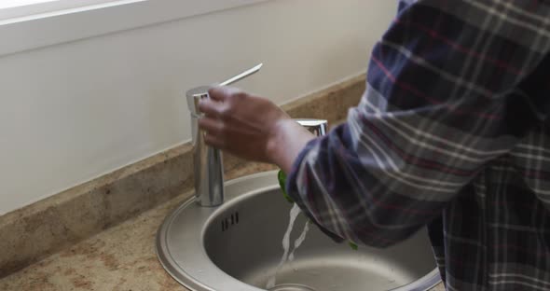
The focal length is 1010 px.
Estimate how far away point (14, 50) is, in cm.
139.1
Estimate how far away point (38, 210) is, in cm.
147.6
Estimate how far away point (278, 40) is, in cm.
189.7
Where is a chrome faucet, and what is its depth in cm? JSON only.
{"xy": [213, 156], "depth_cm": 162.4}
